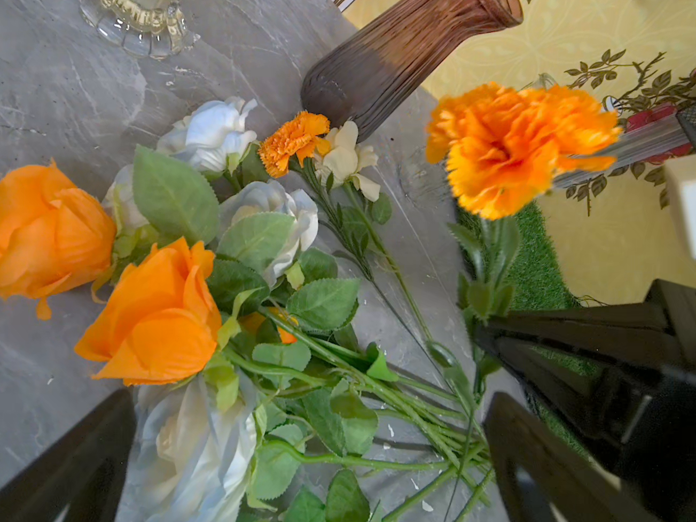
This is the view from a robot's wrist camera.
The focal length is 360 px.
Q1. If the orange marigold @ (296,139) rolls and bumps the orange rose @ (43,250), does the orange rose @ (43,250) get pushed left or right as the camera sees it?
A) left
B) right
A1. A

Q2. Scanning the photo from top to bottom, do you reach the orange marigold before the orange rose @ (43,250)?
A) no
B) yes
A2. B

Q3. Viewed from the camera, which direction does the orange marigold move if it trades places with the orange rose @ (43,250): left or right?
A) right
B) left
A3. B

